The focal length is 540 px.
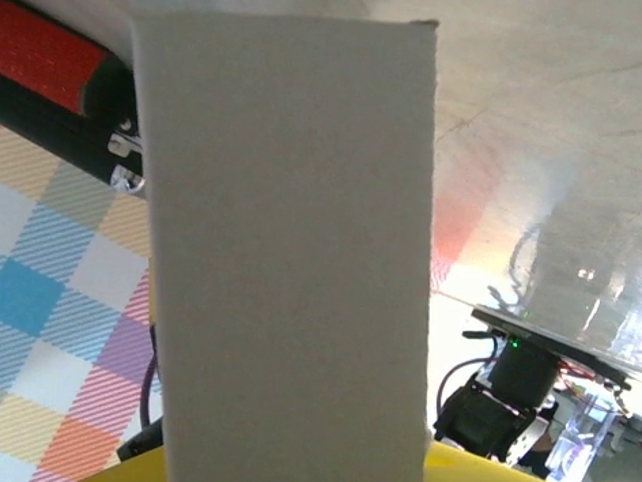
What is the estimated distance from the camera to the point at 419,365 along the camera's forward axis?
0.195 ft

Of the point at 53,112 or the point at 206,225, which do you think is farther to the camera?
the point at 53,112

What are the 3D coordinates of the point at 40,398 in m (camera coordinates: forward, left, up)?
(0.752, 0.410, -0.229)

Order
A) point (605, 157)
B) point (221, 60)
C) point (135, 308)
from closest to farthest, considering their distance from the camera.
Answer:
point (221, 60), point (605, 157), point (135, 308)

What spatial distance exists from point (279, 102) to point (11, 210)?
0.792m

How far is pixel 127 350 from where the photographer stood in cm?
77.8

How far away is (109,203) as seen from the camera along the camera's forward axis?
75.2 cm

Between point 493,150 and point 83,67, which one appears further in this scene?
point 83,67

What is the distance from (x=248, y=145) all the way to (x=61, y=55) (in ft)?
0.894

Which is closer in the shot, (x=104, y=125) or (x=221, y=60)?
(x=221, y=60)

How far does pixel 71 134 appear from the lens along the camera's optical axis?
1.029ft

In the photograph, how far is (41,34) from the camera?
27.7 cm

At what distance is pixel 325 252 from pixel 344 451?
22 millimetres

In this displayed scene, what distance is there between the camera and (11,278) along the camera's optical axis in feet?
2.390

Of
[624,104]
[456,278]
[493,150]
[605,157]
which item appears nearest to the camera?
[624,104]

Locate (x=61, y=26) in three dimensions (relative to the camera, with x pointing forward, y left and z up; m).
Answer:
(0.284, 0.140, 0.116)

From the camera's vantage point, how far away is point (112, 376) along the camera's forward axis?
77.5 cm

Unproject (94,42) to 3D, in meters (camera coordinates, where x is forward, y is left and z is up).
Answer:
(0.286, 0.123, 0.107)

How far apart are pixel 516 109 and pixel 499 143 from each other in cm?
2.1

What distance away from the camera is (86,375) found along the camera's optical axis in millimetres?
766

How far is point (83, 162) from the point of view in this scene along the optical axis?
31.7cm

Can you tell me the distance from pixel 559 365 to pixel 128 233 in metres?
0.581

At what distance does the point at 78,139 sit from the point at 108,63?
53mm
